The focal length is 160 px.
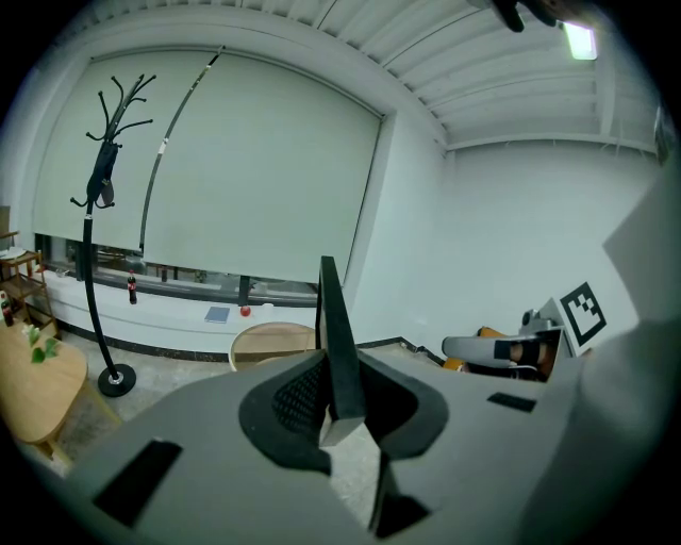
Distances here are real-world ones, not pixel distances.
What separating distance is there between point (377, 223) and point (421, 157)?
104.7 centimetres

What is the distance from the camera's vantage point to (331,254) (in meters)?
1.428

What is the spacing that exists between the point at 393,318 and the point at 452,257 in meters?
1.004

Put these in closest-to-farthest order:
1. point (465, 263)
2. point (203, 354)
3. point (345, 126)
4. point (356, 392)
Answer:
point (356, 392)
point (203, 354)
point (345, 126)
point (465, 263)

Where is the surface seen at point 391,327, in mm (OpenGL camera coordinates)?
(607, -641, -1797)

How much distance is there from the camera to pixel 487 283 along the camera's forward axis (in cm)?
130.8

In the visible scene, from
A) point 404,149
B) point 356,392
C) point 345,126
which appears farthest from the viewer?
point 404,149

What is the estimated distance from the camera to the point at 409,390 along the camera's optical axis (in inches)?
2.22

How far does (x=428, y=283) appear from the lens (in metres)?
1.860

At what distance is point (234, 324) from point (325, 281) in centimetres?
114.8

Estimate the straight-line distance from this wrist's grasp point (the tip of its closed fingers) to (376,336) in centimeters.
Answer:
178.0

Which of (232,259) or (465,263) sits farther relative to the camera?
(465,263)

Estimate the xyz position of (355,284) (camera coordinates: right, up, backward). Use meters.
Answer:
(0.148, -0.105, -1.441)

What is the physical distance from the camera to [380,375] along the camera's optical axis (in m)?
0.073

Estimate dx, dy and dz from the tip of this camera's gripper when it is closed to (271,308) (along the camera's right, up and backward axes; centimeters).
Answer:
(-53.1, -21.8, -106.6)

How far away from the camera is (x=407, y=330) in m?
1.916

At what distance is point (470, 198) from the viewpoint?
146.5 cm

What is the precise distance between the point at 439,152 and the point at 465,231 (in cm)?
110.3

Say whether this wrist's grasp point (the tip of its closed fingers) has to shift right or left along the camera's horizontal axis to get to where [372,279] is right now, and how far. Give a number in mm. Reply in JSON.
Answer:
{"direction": "right", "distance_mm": 302}

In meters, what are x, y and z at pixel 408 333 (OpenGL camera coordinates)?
(0.881, -0.781, -1.908)

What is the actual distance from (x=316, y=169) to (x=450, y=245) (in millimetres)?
1656

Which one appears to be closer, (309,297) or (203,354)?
(203,354)

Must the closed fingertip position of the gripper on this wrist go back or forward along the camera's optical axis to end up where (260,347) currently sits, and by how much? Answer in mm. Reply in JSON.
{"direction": "forward", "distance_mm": 880}

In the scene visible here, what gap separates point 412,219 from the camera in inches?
61.18

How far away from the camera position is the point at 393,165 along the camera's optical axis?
129.4 cm

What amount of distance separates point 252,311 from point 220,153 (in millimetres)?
1203

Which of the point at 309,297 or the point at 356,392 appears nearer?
the point at 356,392
